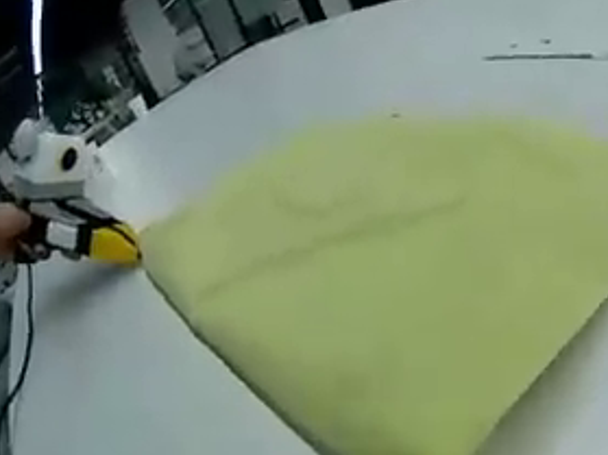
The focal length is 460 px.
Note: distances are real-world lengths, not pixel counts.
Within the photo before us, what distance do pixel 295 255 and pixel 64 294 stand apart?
0.347m

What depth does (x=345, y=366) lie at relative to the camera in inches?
6.30

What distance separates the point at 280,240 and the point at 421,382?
0.456ft

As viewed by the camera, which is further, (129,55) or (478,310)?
(129,55)

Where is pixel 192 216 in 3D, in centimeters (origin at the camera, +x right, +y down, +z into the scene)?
(-9.7, -1.0, 39.1)

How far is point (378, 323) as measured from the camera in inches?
6.70

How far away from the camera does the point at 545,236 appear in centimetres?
16.6

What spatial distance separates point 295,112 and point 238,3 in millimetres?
6123

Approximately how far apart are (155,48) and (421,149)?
6511 millimetres

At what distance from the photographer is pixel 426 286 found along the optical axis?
174 millimetres

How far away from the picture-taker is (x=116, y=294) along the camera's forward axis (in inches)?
14.69

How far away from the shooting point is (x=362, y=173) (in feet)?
0.928

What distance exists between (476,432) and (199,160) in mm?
536

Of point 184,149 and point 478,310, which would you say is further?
point 184,149

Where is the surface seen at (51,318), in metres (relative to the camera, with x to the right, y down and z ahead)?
(-0.271, 0.086, 0.423)

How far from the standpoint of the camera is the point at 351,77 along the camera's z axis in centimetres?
59.3

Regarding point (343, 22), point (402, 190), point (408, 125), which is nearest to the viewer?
point (402, 190)

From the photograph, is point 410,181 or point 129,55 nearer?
point 410,181

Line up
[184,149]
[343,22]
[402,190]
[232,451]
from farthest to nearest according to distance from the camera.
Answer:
[343,22], [184,149], [402,190], [232,451]

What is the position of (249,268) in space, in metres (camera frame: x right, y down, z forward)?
(-0.031, 0.022, 0.253)

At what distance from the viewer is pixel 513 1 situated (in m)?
0.656

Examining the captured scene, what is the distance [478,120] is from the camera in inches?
11.09

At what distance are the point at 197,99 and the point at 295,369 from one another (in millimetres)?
1115
